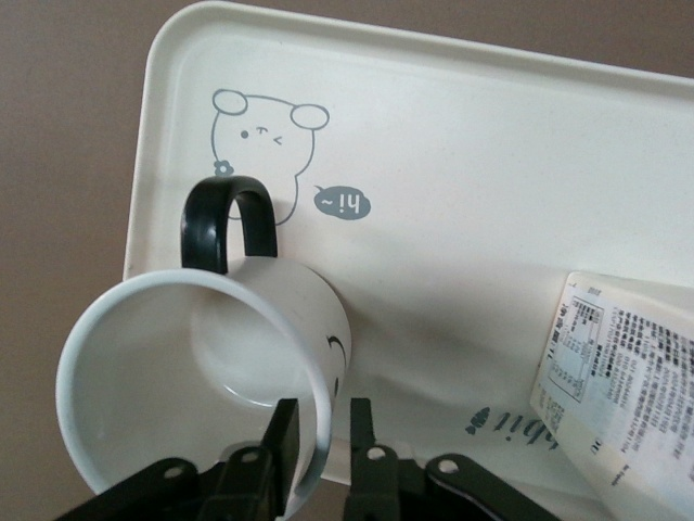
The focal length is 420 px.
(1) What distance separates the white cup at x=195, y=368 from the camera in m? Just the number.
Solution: 0.207
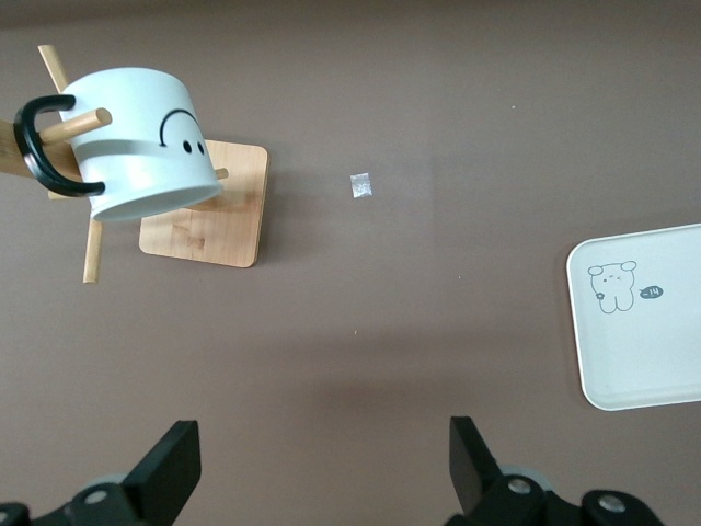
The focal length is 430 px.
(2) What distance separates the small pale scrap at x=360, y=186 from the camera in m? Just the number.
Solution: 0.550
